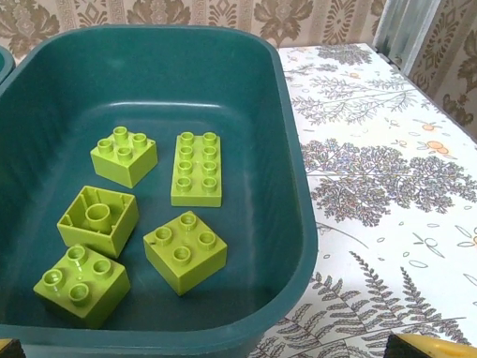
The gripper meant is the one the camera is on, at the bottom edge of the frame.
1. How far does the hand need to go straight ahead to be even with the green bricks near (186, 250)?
8.8 cm.
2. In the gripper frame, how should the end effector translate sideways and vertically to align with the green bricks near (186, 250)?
Left by 0.9 cm, then down by 2.1 cm.
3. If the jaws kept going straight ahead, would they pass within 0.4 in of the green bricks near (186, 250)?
No.
